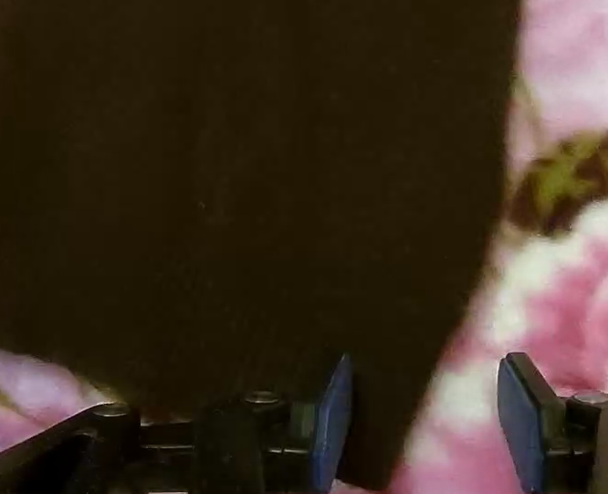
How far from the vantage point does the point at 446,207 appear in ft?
0.571

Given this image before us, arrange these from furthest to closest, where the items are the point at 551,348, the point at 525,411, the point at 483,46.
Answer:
the point at 483,46 → the point at 551,348 → the point at 525,411

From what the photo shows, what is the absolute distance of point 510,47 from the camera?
7.22 inches

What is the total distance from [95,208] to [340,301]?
0.087 meters

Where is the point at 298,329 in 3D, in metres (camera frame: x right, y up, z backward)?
(-0.002, -0.021, -0.178)

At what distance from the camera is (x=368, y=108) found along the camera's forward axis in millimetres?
190

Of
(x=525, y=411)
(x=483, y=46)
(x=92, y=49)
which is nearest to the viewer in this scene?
(x=525, y=411)

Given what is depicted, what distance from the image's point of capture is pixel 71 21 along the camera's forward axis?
24.1 cm

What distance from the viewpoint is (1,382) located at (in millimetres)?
216

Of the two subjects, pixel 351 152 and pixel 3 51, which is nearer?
pixel 351 152

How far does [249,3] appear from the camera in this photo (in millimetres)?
215

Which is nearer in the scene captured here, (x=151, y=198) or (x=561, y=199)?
(x=561, y=199)

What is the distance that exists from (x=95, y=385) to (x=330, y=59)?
0.121 meters

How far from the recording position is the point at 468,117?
0.180 m

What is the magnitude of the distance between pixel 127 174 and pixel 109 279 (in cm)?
3.3

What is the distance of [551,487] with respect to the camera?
0.298ft

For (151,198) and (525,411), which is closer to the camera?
(525,411)

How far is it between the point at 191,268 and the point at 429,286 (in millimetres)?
68

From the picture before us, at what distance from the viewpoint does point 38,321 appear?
0.209 metres

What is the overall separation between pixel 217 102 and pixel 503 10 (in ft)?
0.301

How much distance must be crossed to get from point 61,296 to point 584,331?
154 millimetres

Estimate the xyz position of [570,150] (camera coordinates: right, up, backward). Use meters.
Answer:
(0.069, 0.025, -0.168)

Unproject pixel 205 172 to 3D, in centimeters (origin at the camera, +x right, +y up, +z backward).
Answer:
(-2.9, 2.2, -20.0)
